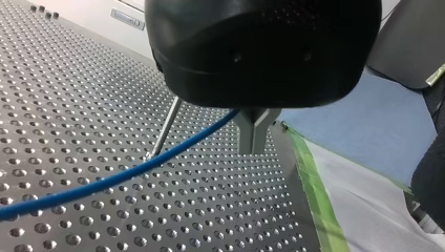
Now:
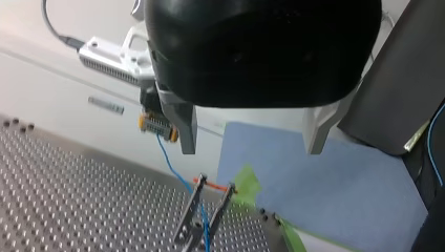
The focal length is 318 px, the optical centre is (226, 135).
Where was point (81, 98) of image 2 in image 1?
[104, 7]
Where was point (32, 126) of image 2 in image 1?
[56, 14]
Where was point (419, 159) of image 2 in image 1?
[439, 94]
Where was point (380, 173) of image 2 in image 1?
[396, 105]
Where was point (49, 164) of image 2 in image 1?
[72, 42]
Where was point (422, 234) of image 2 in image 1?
[427, 154]
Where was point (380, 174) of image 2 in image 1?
[396, 106]
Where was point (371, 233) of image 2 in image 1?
[377, 156]
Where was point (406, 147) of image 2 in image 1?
[428, 82]
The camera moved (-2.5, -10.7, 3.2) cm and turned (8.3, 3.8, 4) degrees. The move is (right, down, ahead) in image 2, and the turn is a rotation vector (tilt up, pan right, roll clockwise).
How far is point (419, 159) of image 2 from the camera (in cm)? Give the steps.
Match in image 1: (439, 94)
Lens distortion: small
Without the rotation = (439, 94) rotated by (-8.3, -3.8, -4) degrees = (406, 128)
Parallax in y = 128 - 159 = -31 px
Pixels from centre = 128 - 135 = -7 px
Depth = (focal length * move down - pixels from centre * move ahead) / parallax = (318 * (-10.7) - (-7) * 3.2) / (-31) = (-3402.6 - (-22.4)) / (-31) = -3380.2 / (-31) = 109.0 cm
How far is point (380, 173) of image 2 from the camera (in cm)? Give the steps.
Match in image 1: (396, 105)
Lens distortion: small
Without the rotation = (396, 105) rotated by (-8.3, -3.8, -4) degrees = (368, 141)
Parallax in y = 141 - 173 = -32 px
Pixels from centre = 141 - 135 = 6 px
Depth = (focal length * move down - pixels from centre * move ahead) / parallax = (318 * (-10.7) - 6 * 3.2) / (-32) = (-3402.6 - 19.2) / (-32) = -3421.8 / (-32) = 106.9 cm
